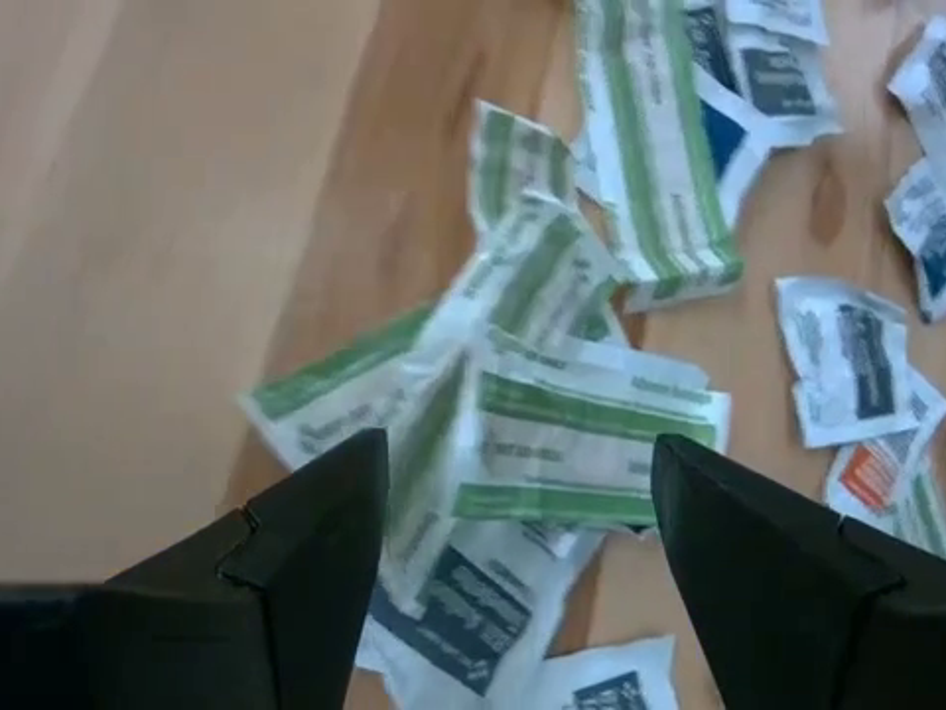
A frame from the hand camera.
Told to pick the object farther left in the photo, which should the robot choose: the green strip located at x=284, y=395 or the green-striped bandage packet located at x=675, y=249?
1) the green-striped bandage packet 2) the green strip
2) the green strip
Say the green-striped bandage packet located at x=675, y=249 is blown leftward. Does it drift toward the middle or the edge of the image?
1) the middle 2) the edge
1) the middle
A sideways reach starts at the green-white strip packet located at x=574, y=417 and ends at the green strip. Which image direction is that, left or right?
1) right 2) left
2) left
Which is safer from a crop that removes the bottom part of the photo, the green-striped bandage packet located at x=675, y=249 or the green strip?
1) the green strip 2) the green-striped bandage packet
2) the green-striped bandage packet
